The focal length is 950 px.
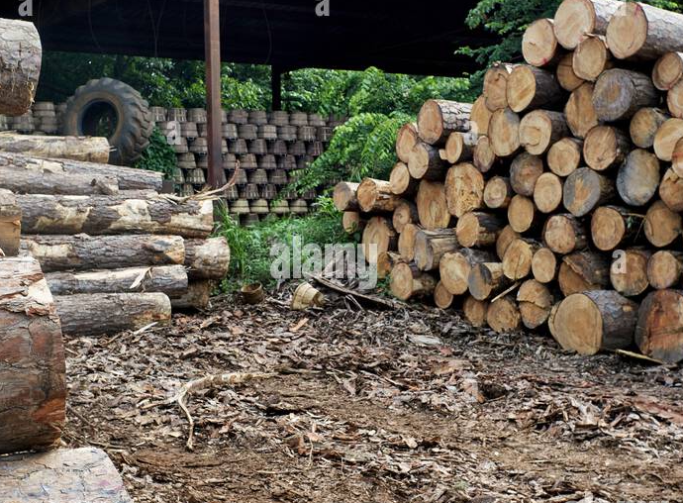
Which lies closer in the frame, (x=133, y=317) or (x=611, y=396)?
(x=611, y=396)

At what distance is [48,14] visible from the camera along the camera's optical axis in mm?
16326

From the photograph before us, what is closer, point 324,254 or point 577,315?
point 577,315

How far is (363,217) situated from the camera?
1029 cm

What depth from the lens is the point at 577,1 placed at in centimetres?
809

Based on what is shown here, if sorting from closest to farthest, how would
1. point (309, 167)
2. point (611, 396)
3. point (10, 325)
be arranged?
point (10, 325)
point (611, 396)
point (309, 167)

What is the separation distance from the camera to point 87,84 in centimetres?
1507

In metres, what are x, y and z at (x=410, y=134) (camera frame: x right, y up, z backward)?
(0.68, 1.15, -9.52)

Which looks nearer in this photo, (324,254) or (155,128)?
(324,254)

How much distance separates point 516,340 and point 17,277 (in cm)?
565

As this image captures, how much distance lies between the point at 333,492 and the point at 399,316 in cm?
458

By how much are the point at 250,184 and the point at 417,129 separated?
655cm

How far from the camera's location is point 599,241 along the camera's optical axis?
7.85 metres

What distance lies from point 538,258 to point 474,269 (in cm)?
70

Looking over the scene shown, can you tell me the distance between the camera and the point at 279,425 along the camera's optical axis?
5694 mm

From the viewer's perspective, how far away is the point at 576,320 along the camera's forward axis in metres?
7.74

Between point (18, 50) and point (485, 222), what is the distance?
4.57 m

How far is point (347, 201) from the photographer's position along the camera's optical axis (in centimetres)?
1025

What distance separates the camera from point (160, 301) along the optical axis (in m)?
8.87

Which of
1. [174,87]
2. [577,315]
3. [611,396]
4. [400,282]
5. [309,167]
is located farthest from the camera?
[174,87]

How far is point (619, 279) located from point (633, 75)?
162 cm

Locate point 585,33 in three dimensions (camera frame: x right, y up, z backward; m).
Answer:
(1.99, 1.78, -7.95)

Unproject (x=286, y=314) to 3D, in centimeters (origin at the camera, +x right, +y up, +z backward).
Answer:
(-55, -63, -952)
